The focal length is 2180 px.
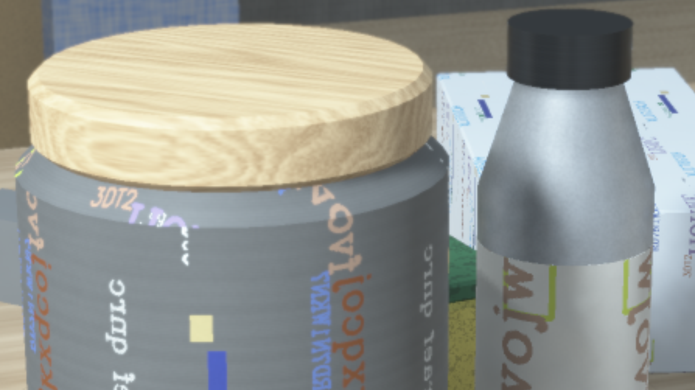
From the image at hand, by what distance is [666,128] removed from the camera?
0.733 meters

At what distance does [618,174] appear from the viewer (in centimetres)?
51.6

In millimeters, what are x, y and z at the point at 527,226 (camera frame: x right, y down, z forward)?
(43, 7, 517)

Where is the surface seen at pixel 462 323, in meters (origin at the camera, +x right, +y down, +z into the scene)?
(0.033, 0.037, 0.625)

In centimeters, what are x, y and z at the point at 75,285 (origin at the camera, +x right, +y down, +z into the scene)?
(-5.3, 1.8, 42.4)

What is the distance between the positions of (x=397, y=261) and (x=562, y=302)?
4.02 inches

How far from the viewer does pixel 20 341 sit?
0.693m

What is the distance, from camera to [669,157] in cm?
70.0

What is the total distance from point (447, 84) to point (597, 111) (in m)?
0.279

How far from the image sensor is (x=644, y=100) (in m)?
0.768

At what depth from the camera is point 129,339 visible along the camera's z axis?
0.420m

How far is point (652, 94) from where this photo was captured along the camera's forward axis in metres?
0.776

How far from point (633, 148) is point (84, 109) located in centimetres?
15.7

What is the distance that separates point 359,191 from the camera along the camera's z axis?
1.377ft

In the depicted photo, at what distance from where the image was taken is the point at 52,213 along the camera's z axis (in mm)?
424

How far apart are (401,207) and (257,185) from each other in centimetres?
3.1
